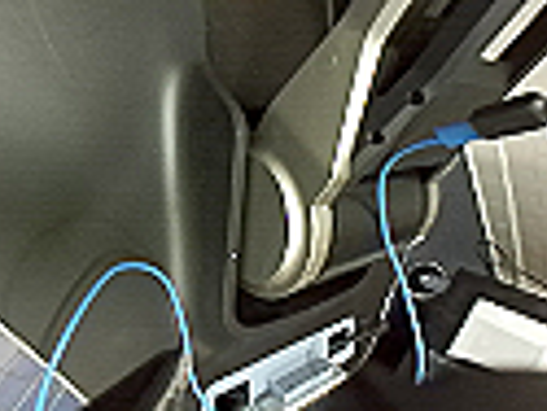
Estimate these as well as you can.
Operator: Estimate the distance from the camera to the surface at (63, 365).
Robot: 246 mm.
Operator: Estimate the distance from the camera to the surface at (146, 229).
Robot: 274 mm.
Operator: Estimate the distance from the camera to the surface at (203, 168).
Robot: 280 mm.
